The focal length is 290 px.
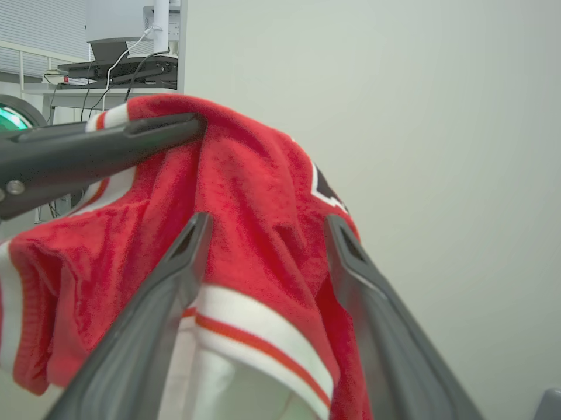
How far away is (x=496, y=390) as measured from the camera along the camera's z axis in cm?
58.4

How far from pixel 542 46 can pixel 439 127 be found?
19.7cm

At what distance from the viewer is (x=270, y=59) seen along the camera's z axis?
26.34 inches

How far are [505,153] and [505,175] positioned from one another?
0.134 feet

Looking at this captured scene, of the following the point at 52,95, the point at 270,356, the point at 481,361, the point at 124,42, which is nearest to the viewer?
the point at 270,356

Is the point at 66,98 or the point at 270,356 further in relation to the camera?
the point at 66,98

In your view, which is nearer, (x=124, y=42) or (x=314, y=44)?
(x=314, y=44)

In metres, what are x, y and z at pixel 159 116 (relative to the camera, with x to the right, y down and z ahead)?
(-0.050, -0.038, 0.115)

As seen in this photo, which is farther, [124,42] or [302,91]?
[124,42]

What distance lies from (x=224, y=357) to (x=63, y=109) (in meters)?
1.711

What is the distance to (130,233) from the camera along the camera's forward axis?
0.366 feet

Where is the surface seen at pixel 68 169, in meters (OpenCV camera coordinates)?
(-0.079, -0.015, 0.102)

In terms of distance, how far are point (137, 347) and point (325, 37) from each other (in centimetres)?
69.1

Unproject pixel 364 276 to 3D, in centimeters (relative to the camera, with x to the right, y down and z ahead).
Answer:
(2.3, 1.9, 8.1)

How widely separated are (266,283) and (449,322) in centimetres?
65.0

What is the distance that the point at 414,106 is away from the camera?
0.561m

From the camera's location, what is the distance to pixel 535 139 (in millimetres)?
490

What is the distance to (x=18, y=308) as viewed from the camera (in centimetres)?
10.4

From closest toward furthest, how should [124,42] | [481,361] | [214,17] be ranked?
[481,361], [214,17], [124,42]

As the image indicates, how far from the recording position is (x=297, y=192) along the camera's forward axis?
0.118 meters

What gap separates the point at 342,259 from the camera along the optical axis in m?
0.088

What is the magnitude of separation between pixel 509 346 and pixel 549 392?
0.363ft

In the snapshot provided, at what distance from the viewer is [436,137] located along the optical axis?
1.819 feet
